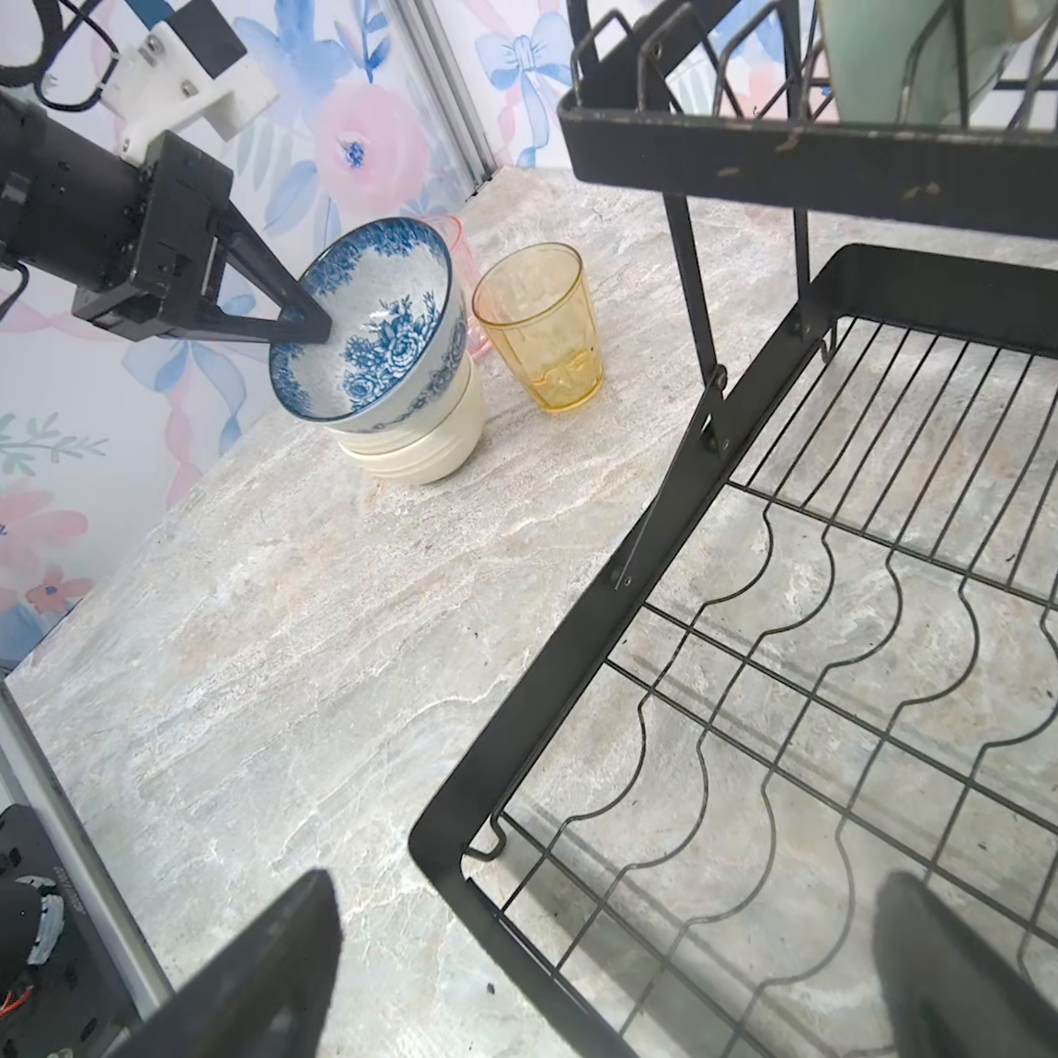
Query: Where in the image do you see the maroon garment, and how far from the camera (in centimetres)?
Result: I can't answer that: there isn't a maroon garment in the photo.
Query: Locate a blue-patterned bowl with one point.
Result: (386, 345)
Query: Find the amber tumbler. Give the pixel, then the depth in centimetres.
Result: (539, 324), 41.0 centimeters
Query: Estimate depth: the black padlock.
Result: I don't see any black padlock in this image.
